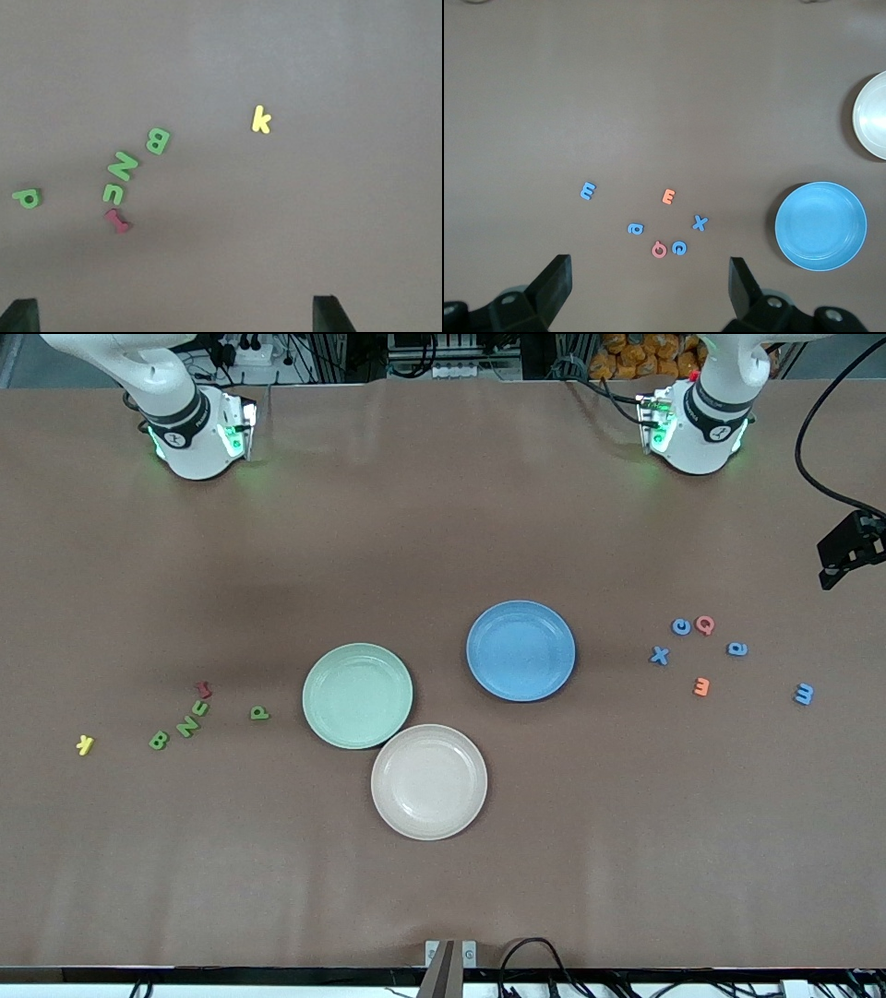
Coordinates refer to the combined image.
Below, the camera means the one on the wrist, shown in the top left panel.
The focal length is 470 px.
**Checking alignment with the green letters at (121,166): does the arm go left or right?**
The green letters at (121,166)? left.

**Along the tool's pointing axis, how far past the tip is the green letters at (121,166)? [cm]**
43.7 cm along the approach axis.

